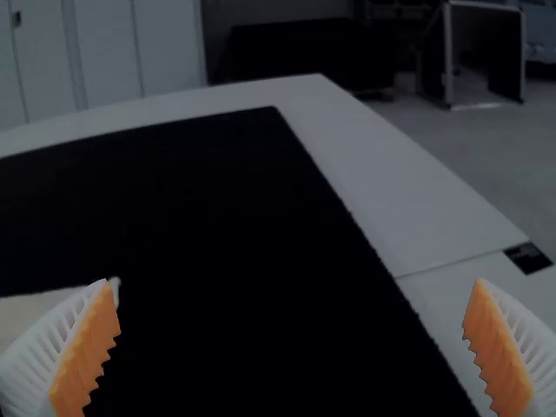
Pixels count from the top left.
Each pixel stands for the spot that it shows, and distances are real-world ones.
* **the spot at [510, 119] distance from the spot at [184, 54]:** 2.48 m.
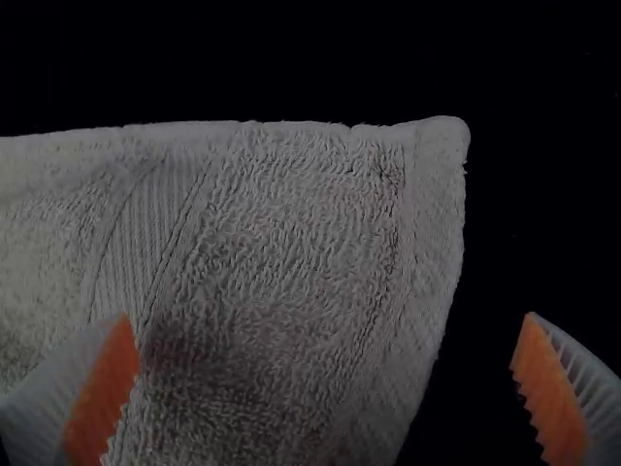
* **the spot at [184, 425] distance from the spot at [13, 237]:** 0.08 m.
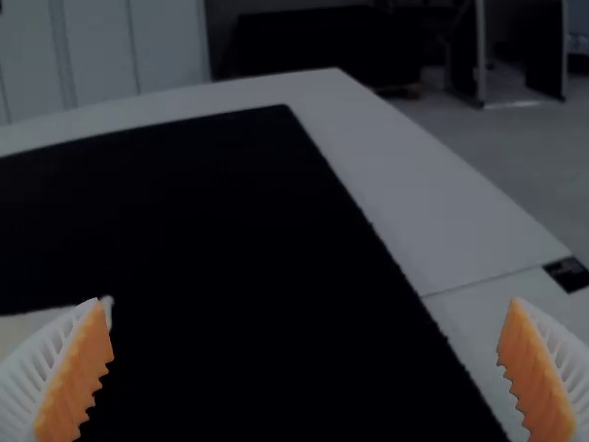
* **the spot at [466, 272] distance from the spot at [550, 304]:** 0.09 m.
